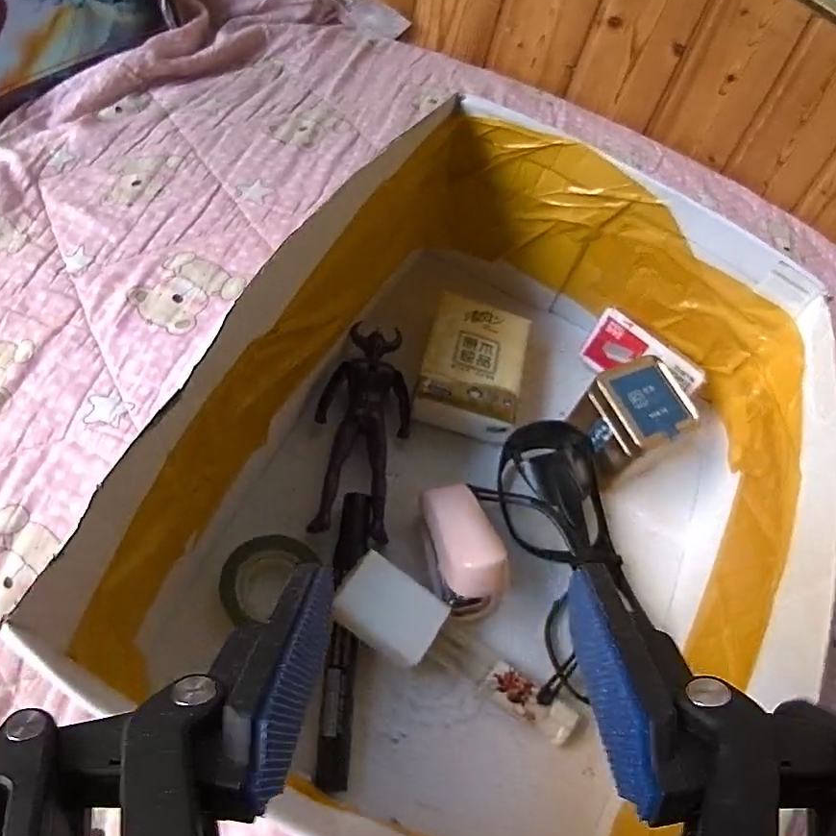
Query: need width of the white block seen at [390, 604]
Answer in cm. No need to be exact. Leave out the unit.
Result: 4
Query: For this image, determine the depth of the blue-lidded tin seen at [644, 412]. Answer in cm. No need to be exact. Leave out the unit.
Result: 29
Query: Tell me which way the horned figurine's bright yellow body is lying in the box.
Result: The horned figurine is dark, not yellow, and it lies with its head toward the far side of the box.
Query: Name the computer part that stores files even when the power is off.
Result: The hard drive or SSD
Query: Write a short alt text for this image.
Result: Robot gripper above a taped white box of assorted small items on a teddy bear quilt.
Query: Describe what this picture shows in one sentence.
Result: A gripper with blue-padded jaws reaches over an open white box holding a dark horned figurine, small packages, a pink stapler, a roll of tape and a black cable, all set on a pink quilt.
